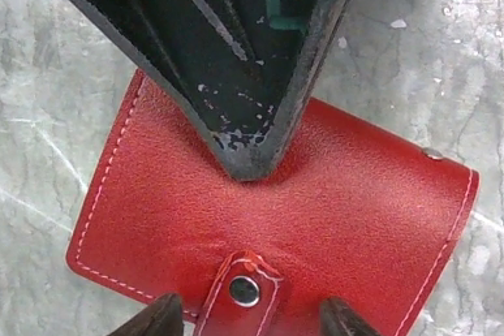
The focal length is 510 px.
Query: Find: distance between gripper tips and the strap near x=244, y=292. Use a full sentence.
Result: Distance from the claw tips to the strap near x=244, y=292 is estimated at 0.6 centimeters.
